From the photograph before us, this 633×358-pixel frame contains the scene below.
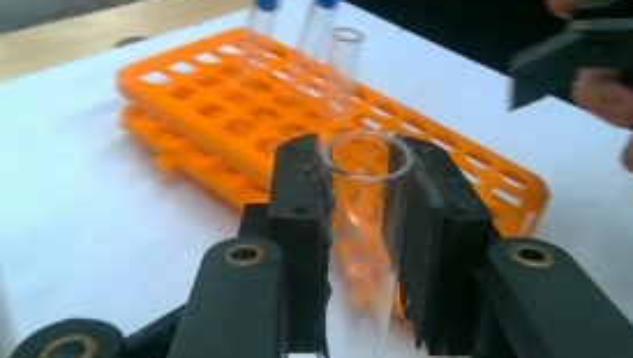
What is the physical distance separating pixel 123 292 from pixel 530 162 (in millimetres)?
320

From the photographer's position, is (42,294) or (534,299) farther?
(42,294)

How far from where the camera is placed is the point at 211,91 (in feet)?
0.981

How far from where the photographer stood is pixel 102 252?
0.831 feet

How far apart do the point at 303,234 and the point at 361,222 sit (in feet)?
0.042

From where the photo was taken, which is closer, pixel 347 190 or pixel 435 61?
pixel 347 190

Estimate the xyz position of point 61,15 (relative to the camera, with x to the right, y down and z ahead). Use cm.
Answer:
(-96.2, -61.8, 184.9)

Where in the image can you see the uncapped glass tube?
[359,276]

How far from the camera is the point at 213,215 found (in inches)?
11.40

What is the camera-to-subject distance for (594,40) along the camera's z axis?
0.221 metres

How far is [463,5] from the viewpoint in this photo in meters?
1.113

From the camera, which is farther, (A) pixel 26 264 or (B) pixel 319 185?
(A) pixel 26 264

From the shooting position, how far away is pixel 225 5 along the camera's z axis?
1.865ft

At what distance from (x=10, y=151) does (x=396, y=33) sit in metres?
0.403

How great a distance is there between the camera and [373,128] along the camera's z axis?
0.308m

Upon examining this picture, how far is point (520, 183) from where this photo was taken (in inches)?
11.85

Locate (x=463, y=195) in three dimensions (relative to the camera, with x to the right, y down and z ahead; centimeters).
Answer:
(2.5, 0.3, 8.5)

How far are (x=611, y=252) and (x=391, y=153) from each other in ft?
1.038
